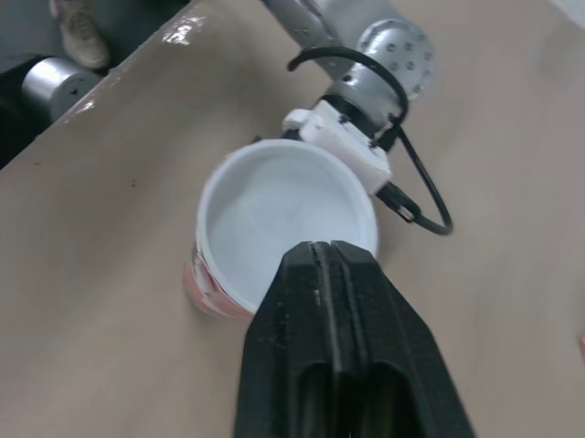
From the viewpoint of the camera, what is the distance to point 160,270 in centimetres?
23.6

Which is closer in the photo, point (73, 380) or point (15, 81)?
point (73, 380)

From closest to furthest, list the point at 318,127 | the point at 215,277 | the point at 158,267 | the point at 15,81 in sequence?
the point at 215,277 → the point at 318,127 → the point at 158,267 → the point at 15,81

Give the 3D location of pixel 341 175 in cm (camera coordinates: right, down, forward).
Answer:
(1.8, -1.6, 13.6)

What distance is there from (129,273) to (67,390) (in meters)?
0.072

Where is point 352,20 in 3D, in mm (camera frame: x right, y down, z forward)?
(39, -130, 235)

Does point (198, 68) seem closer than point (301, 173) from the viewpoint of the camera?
No

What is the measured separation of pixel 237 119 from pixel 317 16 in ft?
0.314

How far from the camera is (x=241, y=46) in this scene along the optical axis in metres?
0.311

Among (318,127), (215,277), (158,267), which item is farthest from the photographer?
(158,267)

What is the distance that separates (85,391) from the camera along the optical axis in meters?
0.203

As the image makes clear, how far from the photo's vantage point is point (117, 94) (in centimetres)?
26.2

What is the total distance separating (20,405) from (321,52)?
26.6 cm

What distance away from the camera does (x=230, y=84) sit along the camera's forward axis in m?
0.295

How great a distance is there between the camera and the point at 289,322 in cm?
6.1

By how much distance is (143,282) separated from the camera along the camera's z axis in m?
0.230

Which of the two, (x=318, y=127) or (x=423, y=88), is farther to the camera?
(x=423, y=88)

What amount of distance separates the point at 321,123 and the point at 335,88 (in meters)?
0.069

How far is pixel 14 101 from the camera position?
0.349 meters

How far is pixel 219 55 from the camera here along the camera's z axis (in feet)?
0.989

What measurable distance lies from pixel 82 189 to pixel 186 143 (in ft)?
0.249

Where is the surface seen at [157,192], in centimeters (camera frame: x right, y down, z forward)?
(-9.4, -1.8, 24.9)

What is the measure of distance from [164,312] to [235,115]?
158mm
